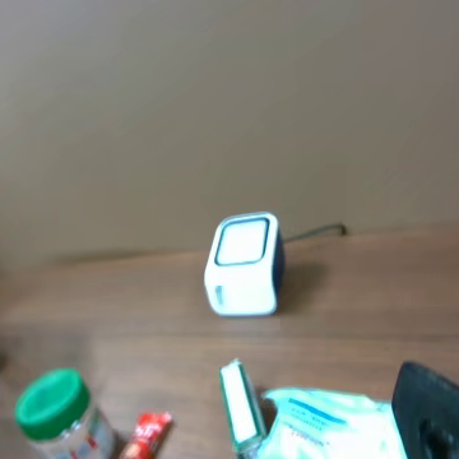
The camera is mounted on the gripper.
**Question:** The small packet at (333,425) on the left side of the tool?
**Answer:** no

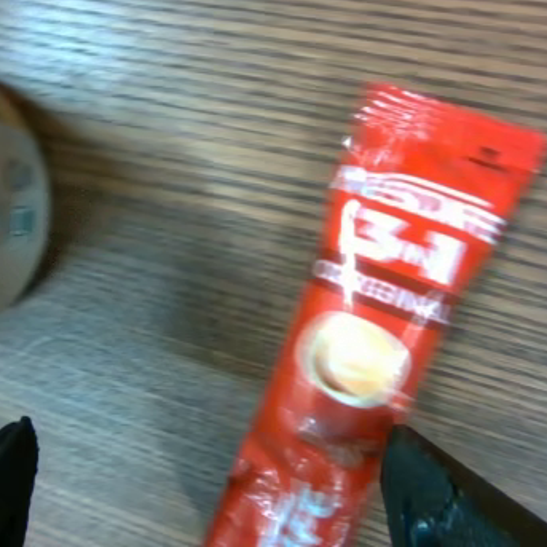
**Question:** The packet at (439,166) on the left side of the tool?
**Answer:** no

